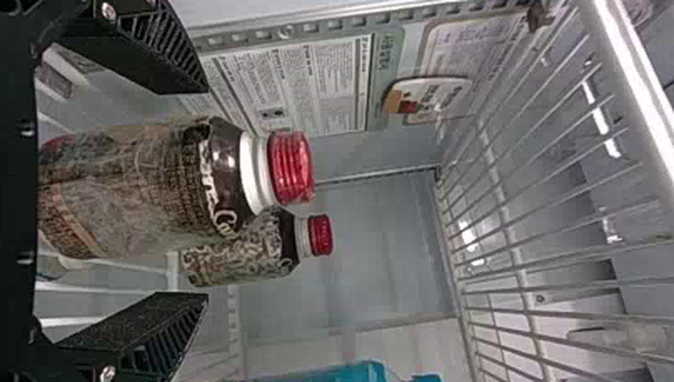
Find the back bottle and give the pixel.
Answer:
[244,252]

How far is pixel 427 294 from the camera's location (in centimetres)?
45.8

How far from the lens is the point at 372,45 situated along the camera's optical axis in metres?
0.236

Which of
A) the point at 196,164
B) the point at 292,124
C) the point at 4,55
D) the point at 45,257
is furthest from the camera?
the point at 292,124

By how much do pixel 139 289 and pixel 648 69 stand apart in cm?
31.8

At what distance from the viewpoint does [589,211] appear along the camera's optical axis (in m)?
0.466

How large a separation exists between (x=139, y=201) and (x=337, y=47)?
0.491 ft

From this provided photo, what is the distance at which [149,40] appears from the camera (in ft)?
0.431

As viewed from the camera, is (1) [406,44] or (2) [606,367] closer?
(1) [406,44]

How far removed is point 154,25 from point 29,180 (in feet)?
0.255

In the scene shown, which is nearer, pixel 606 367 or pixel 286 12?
pixel 286 12

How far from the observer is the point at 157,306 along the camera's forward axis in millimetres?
148

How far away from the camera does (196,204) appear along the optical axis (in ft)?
0.530

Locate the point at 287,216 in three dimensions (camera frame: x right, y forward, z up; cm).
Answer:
(-4.4, 32.4, -2.2)

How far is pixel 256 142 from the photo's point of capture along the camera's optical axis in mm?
176

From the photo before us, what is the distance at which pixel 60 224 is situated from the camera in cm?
16.5

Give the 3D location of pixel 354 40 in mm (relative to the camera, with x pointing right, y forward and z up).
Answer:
(11, 229, 95)

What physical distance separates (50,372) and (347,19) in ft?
0.669
